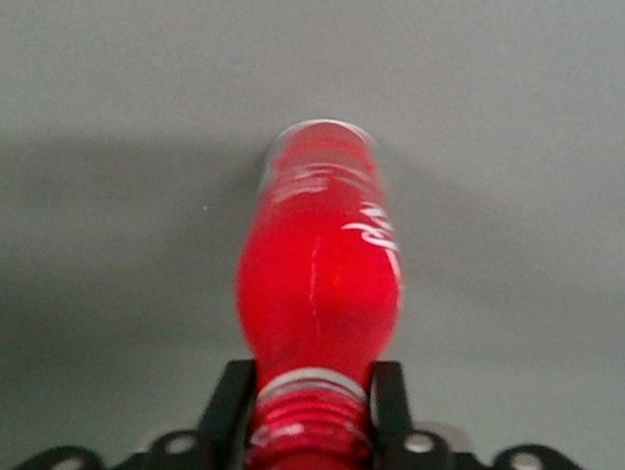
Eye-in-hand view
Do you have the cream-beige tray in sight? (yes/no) No.
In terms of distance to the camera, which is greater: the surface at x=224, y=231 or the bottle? The surface at x=224, y=231.
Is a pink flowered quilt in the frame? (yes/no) No.
